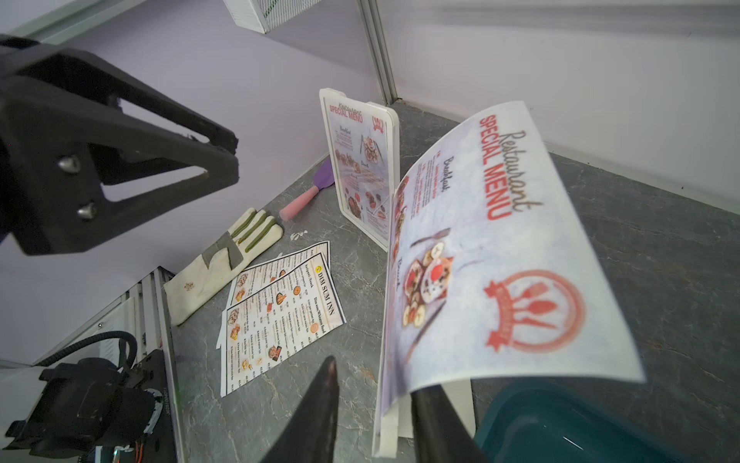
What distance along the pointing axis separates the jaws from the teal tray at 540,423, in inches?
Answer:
3.5 in.
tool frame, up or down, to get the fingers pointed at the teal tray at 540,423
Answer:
Shift down.
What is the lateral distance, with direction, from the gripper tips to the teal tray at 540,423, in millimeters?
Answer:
That's 170 mm right.
